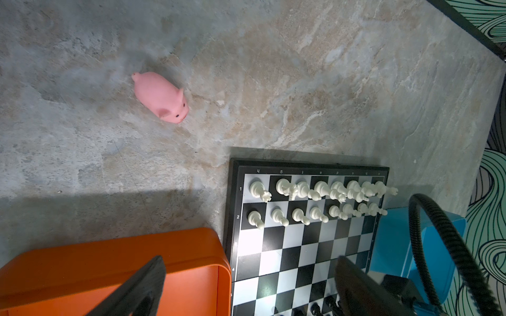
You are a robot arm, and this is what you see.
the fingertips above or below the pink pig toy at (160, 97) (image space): below
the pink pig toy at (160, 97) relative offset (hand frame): 0.07 meters left, 0.07 meters up, 0.10 meters forward
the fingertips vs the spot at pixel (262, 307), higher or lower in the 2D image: higher
